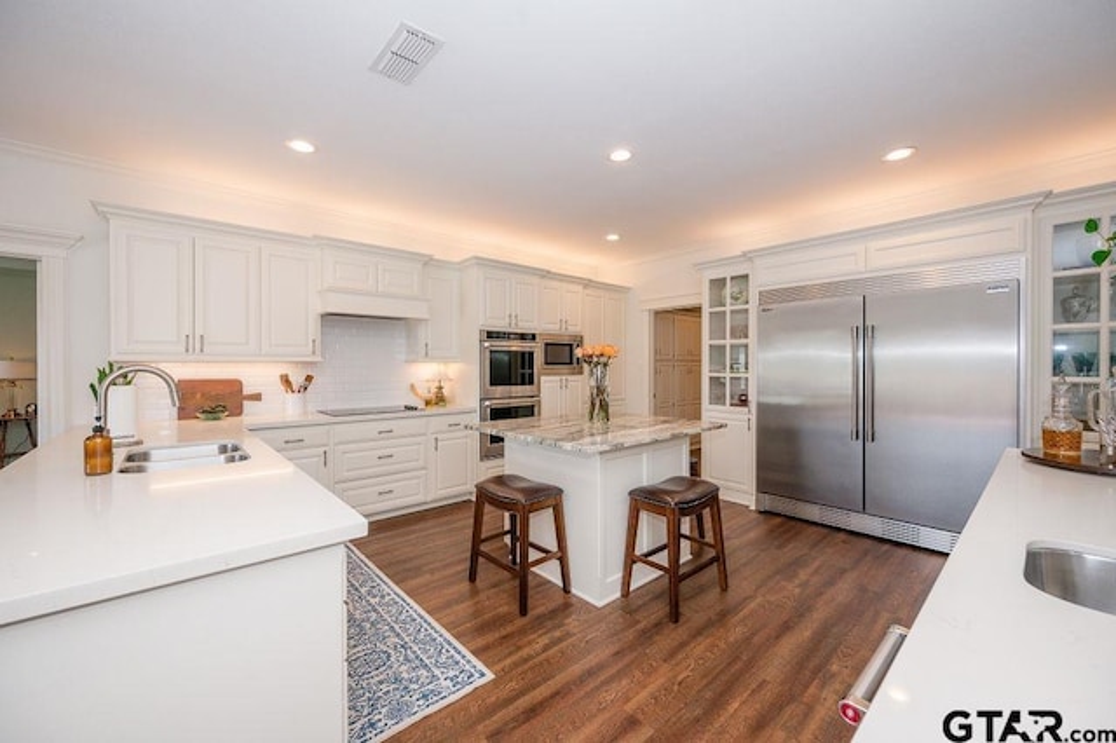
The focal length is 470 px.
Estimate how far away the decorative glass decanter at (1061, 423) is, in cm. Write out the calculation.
Opposite edges: (1062, 377), (1058, 458)
Actual size ≈ 33.5 cm
Size in the image = √((1062 - 1058)² + (458 - 377)²) = 81 px
Depth = focal length × actual size / size in the image = 470 × 33.5 / 81 = 194.4 cm
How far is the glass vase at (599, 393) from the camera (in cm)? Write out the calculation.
Opposite edges: (599, 362), (599, 424)
Actual size ≈ 40.8 cm
Size in the image = 424 - 362 = 62 px
Depth = focal length × actual size / size in the image = 470 × 40.8 / 62 = 309.3 cm
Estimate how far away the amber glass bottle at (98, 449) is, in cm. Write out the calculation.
Opposite edges: (98, 423), (99, 475)
Actual size ≈ 17.6 cm
Size in the image = √((99 - 98)² + (475 - 423)²) = 52 px
Depth = focal length × actual size / size in the image = 470 × 17.6 / 52 = 159.1 cm
